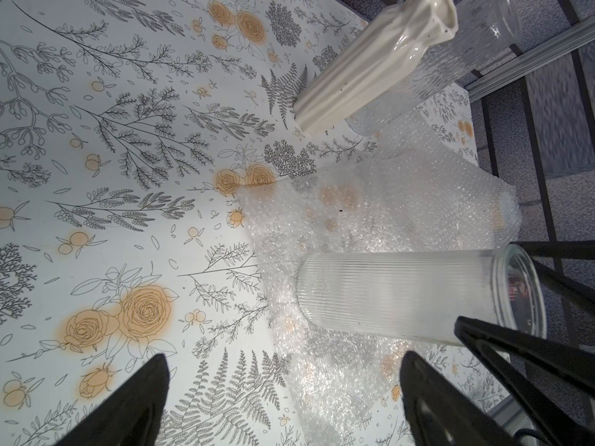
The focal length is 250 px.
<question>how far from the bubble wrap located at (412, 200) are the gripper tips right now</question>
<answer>The bubble wrap is 44.4 cm away.</answer>
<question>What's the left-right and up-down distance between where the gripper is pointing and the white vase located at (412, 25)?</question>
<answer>Slide 11.1 cm to the right and 13.1 cm up.</answer>
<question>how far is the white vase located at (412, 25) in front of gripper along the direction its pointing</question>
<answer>The white vase located at (412, 25): 19.5 cm.</answer>
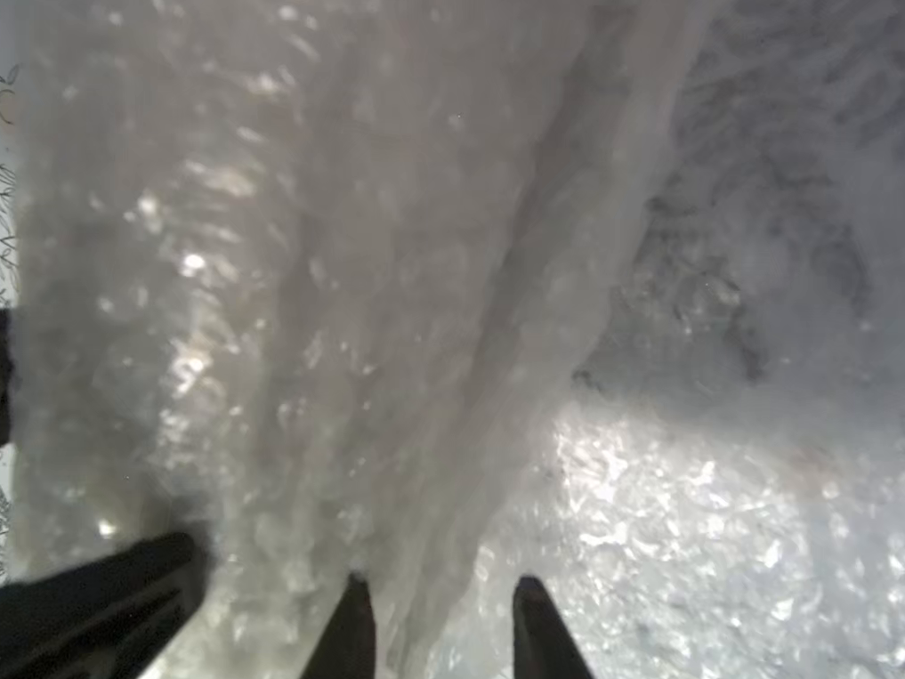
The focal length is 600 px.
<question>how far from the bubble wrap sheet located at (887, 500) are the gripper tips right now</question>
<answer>The bubble wrap sheet located at (887, 500) is 8.2 cm away.</answer>
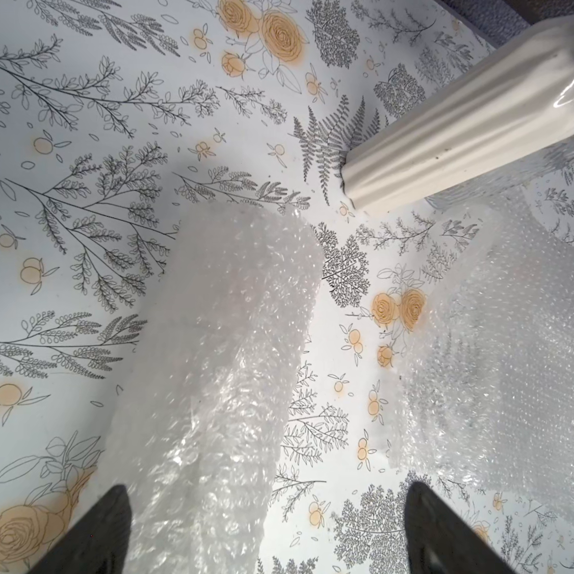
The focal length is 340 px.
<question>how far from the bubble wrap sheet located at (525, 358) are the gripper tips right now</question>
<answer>The bubble wrap sheet located at (525, 358) is 44.9 cm away.</answer>
